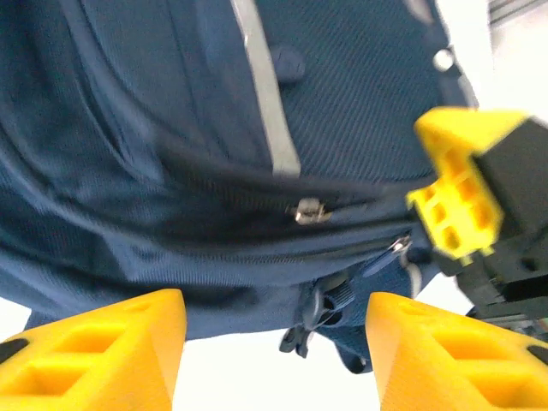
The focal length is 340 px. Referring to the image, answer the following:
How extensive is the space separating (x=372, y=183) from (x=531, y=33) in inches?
26.94

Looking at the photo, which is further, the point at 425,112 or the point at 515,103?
the point at 515,103

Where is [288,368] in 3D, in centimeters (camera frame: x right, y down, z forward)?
(1.4, 13.9, 28.2)

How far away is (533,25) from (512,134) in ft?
2.130

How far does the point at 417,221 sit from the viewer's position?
0.155 metres

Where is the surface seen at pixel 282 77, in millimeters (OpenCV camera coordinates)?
(4, -45, 119)

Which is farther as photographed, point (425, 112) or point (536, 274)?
point (425, 112)

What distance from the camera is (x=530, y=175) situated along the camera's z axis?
0.389 feet

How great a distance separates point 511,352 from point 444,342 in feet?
0.040

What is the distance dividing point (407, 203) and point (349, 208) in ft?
0.133

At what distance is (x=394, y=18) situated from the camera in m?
0.158

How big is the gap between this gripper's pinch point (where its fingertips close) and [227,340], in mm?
179

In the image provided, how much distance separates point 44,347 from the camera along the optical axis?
0.062 meters

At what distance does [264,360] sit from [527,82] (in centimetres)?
63.8

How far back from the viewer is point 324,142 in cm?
12.0

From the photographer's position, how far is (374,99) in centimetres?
13.6

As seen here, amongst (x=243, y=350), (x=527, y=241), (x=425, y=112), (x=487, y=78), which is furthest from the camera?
(x=487, y=78)

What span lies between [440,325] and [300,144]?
7.2 centimetres

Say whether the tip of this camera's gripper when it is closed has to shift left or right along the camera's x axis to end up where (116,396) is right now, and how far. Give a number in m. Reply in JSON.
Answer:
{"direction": "left", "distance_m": 0.028}

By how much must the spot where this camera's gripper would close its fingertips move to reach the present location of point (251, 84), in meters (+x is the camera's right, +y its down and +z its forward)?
(-0.008, -0.070, 0.019)

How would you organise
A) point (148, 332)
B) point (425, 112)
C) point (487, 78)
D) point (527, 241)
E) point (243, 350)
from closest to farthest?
1. point (148, 332)
2. point (527, 241)
3. point (425, 112)
4. point (243, 350)
5. point (487, 78)

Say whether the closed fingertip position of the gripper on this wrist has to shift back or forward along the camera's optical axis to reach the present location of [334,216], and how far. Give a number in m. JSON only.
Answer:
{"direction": "forward", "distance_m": 0.036}

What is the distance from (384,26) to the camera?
6.03 inches

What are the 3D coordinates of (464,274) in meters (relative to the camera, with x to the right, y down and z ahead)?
(0.080, 0.030, 0.140)

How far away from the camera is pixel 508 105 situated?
1.952ft

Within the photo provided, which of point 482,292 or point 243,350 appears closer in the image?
point 482,292

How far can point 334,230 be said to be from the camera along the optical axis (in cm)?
13.6
